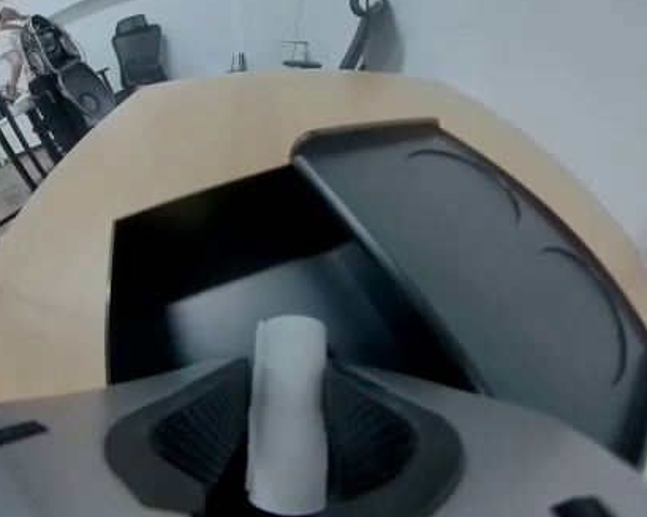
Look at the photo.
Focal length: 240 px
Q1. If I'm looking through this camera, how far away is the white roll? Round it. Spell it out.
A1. nine centimetres

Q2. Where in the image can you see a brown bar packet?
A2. no brown bar packet in this image

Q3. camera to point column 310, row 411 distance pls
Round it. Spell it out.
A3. nine centimetres

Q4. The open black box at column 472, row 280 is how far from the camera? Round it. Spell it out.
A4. ten centimetres

